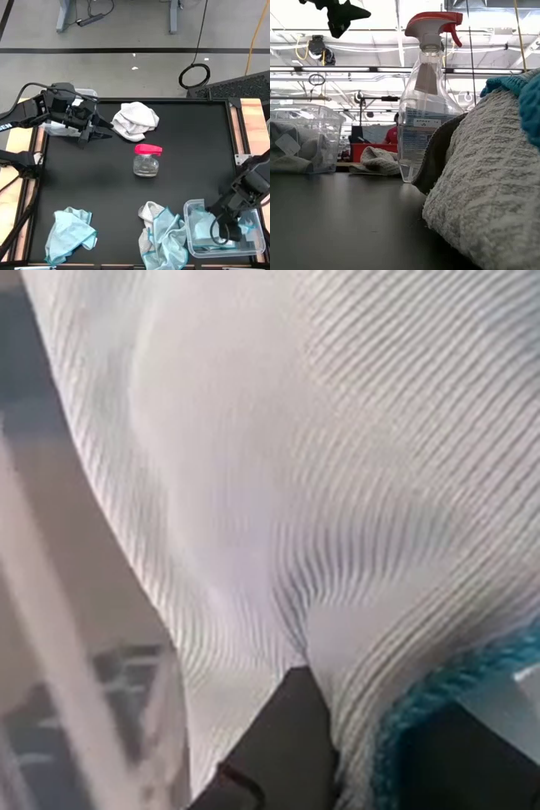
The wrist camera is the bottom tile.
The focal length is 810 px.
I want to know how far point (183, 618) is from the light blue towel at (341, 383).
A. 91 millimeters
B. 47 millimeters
B
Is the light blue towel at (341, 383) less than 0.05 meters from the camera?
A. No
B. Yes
A
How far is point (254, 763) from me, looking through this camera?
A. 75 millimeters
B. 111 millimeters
A
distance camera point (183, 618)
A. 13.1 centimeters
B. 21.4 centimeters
A
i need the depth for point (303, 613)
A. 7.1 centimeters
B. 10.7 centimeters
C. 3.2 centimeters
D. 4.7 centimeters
B
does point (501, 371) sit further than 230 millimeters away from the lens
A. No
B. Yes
A
